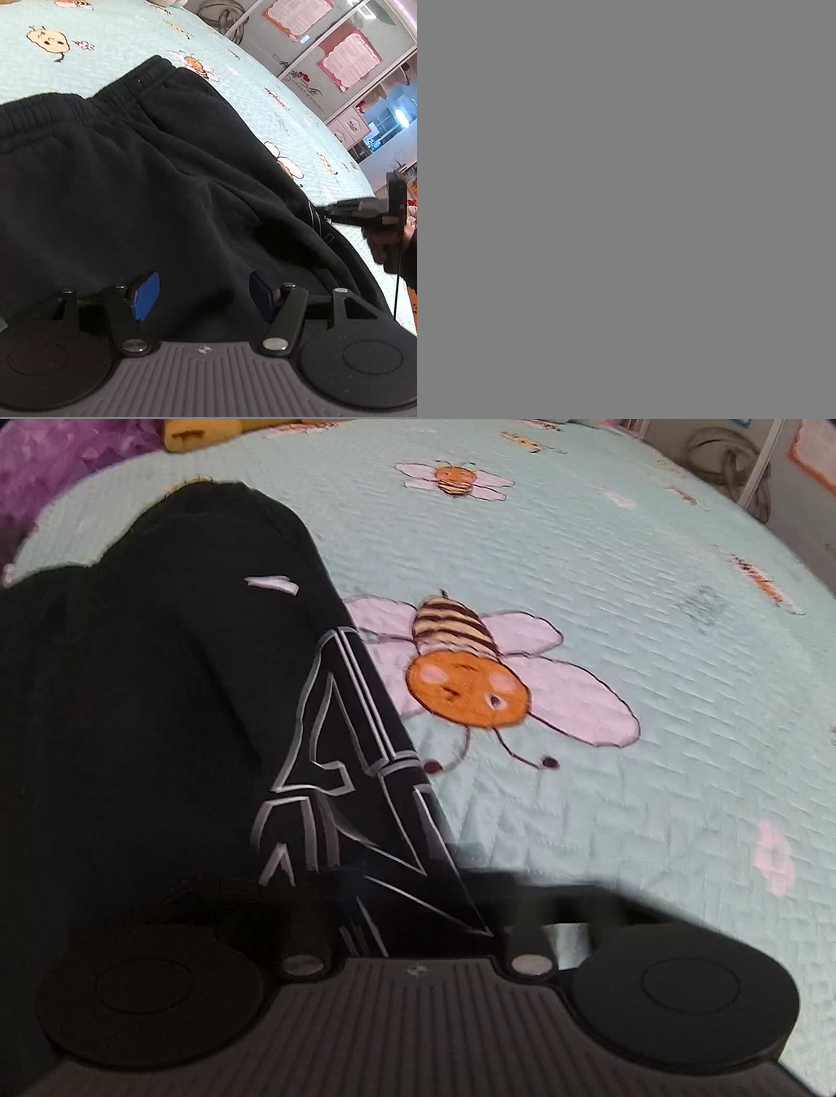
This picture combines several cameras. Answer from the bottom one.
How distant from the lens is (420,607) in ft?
0.847

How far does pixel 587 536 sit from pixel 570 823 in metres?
0.335

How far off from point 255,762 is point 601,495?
58.4 cm

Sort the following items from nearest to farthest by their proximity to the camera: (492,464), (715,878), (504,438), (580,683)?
(715,878), (580,683), (492,464), (504,438)

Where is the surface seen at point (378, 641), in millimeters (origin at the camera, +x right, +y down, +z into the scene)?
(-28, -77, 240)

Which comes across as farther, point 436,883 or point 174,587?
point 174,587

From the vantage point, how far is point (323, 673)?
19.3 centimetres

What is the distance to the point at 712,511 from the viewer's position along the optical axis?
0.542m

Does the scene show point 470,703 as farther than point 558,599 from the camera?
No

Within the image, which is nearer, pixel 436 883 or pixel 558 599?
pixel 436 883

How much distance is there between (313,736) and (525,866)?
11.7 cm

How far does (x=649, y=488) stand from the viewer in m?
0.512

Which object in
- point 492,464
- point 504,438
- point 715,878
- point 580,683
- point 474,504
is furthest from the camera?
point 504,438

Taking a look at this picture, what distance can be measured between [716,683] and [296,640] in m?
0.319

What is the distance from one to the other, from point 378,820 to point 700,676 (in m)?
0.277

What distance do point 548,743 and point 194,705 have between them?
0.193 meters

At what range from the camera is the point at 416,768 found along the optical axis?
0.171 m

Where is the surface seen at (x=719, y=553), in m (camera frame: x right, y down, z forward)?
(0.462, -0.322, 0.404)

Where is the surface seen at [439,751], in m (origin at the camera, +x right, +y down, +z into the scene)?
(0.009, -0.004, 0.202)

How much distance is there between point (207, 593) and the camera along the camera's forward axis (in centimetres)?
20.7

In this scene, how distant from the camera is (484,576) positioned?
0.283m

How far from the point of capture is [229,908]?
0.076 metres

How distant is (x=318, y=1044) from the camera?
0.145 feet
